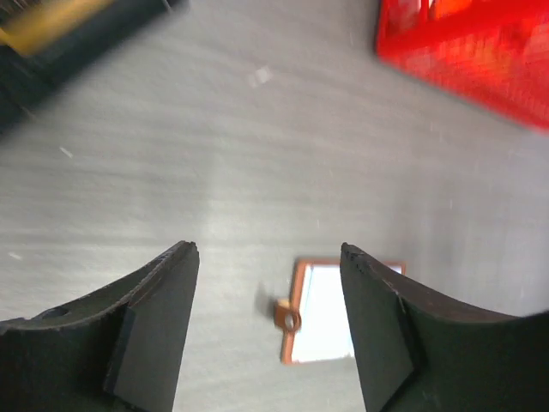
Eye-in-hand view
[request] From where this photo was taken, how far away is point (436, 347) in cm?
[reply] Roughly 6.2 cm from the viewpoint.
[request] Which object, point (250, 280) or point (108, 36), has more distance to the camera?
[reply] Farther: point (250, 280)
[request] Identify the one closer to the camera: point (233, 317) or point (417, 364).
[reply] Point (417, 364) is closest.
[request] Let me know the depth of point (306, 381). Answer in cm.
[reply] Around 34.8 cm.
